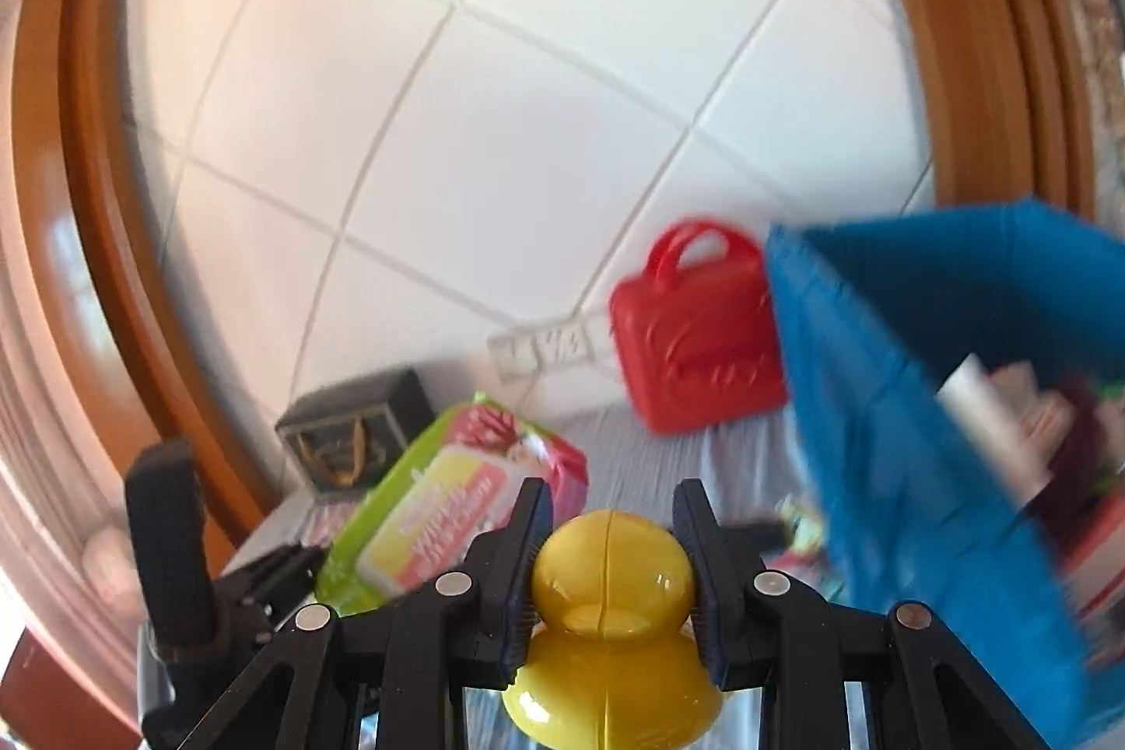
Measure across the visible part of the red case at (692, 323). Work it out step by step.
Actual size ≈ 29.4 cm
Edge pixels: (674, 225), (712, 423)
Size in the image = sqrt((712 - 674)^2 + (423 - 225)^2) = 202 px
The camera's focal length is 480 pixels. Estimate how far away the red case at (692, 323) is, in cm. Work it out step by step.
Distance = focal length * actual size / size in the image = 480 * 29.4 / 202 = 69.9 cm
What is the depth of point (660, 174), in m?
0.71
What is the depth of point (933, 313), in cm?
54.4
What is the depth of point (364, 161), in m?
0.65
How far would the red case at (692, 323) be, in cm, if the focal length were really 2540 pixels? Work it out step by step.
Distance = focal length * actual size / size in the image = 2540 * 29.4 / 202 = 369.7 cm
